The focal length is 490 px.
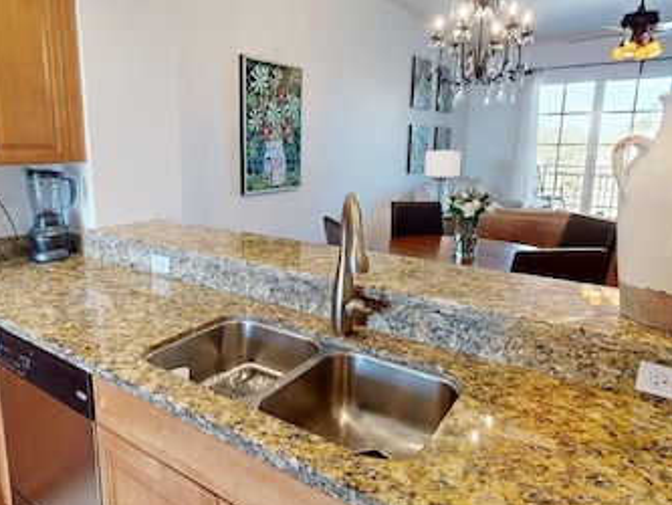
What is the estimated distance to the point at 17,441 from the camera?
144 cm

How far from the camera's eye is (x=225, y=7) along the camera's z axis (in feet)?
9.28

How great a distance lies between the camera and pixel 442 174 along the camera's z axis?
4.64m

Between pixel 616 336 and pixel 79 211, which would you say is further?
pixel 79 211

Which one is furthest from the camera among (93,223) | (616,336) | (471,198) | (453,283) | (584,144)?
(584,144)

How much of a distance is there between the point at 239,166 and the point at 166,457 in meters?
2.35

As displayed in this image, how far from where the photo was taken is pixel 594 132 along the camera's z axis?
6684 mm

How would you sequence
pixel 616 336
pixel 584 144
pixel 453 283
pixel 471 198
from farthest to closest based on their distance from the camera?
pixel 584 144 → pixel 471 198 → pixel 453 283 → pixel 616 336

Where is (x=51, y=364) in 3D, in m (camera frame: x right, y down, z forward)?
(-0.76, 0.30, 1.22)

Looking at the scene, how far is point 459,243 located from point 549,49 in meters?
4.91

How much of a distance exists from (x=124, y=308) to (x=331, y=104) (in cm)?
300

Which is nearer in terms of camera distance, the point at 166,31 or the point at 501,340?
the point at 501,340

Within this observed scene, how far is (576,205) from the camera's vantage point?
6.97 meters

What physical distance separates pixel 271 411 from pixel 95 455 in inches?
20.2

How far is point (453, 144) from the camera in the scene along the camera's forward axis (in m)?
6.84

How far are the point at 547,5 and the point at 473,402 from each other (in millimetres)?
5085

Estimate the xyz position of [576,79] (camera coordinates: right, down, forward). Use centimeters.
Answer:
(303, -225, 663)

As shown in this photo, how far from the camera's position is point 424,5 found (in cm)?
476

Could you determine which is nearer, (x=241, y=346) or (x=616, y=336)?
(x=616, y=336)

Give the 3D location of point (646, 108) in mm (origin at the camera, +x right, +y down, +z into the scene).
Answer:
(3693, -1771, 6339)

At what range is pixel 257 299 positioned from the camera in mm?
1510

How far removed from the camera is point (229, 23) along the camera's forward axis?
2.88 m

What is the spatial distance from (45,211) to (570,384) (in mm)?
1968
